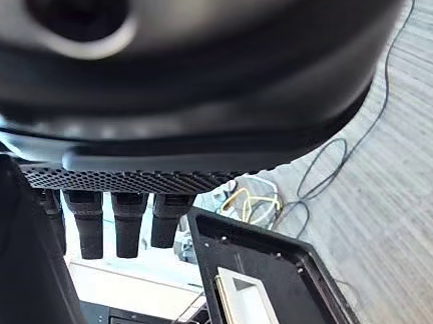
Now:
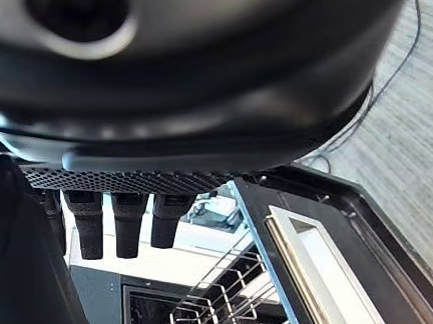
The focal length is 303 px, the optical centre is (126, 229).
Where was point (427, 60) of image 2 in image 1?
[392, 125]
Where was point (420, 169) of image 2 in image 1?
[384, 222]
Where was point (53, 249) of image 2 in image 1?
on the gripper
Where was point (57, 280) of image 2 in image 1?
on the gripper
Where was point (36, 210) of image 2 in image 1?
on the gripper
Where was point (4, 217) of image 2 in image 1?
on the gripper
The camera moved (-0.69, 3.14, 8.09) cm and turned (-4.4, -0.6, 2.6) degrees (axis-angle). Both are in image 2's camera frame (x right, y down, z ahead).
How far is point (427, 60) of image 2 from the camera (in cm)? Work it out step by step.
Match in image 1: (392, 125)
Lens distortion: too large to triangulate
Depth ~ 75.9 cm
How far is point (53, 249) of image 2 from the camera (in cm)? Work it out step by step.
Match in image 1: it moves with the camera, so can't triangulate
Depth ~ 6.4 cm
